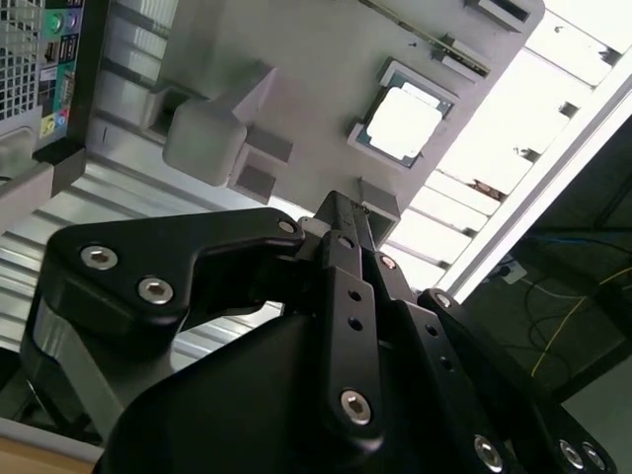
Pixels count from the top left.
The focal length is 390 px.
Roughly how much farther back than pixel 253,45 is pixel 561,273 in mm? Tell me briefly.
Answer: Estimated 1047 millimeters.
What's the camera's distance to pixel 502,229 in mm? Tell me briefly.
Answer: Looks like 342 millimeters.
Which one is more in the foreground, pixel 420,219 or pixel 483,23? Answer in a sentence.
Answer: Pixel 483,23 is nearer the lens.
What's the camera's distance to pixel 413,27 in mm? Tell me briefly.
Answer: Roughly 254 millimeters.
